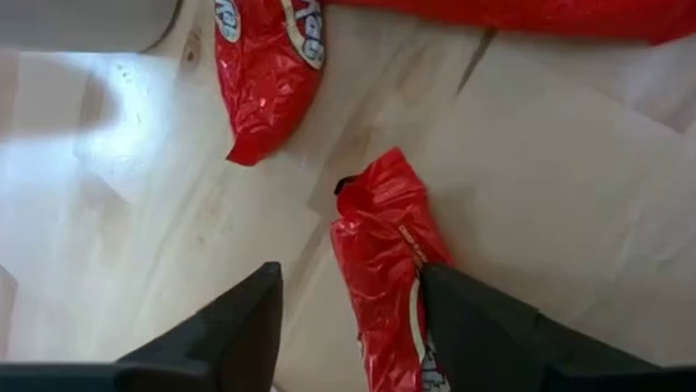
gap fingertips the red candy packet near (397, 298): 1.3 cm.
